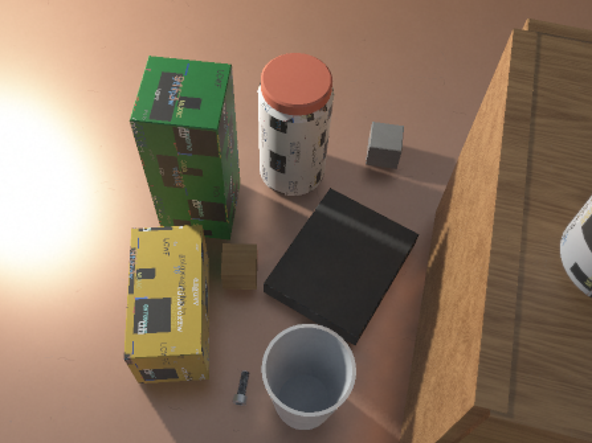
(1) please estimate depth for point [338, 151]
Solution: 742 mm
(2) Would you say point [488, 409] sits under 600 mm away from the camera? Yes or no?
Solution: yes
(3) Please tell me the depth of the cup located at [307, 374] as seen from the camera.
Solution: 611 mm
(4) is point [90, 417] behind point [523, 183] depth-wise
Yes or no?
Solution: yes
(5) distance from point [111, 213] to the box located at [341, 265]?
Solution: 246 mm
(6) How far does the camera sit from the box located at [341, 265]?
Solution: 647 mm
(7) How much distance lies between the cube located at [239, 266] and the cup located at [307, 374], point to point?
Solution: 119 mm
